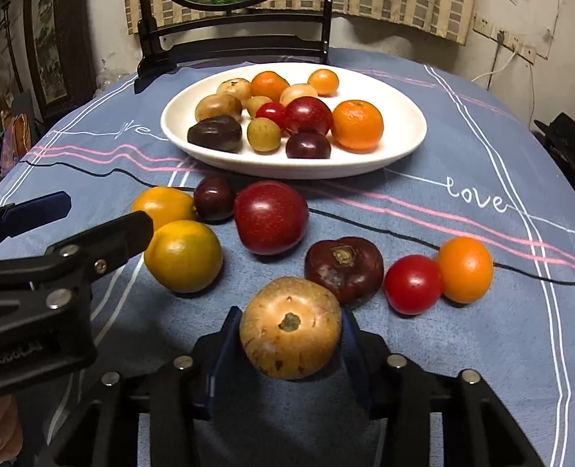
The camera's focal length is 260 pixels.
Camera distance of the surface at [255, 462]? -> approx. 79 millimeters
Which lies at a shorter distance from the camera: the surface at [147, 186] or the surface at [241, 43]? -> the surface at [147, 186]
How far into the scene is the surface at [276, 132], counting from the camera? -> approx. 189 millimeters
